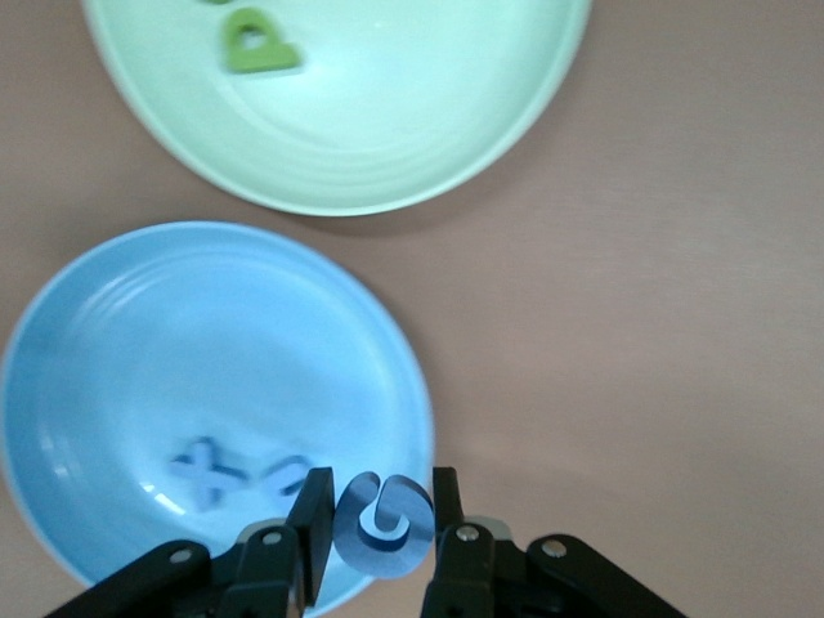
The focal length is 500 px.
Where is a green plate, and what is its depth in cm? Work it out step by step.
Position in the image: (388, 129)
Opposite edges: (130, 108), (545, 108)
Span in pixels = 545 - 130 = 415 px
True span: about 17.6 cm
Depth = focal length * true span / span in pixels = 500 * 17.6 / 415 = 21.2 cm
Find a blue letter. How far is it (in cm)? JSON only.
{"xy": [383, 522], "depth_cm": 13.7}
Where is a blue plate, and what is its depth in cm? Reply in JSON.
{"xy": [130, 335], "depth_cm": 24.1}
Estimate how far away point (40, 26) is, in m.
0.23
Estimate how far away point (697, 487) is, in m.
0.25
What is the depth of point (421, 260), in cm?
23.9
